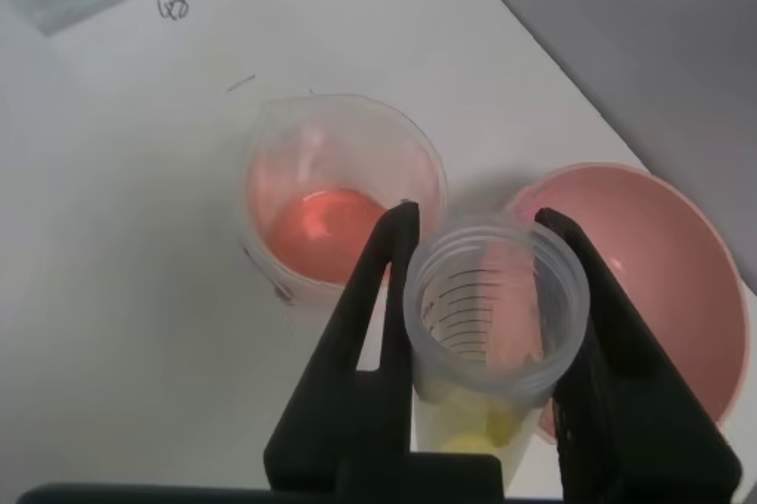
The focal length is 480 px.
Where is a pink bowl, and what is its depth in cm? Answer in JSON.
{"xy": [660, 245], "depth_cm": 27.9}
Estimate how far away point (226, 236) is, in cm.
26.9
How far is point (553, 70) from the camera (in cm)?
35.0
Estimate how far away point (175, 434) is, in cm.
24.0
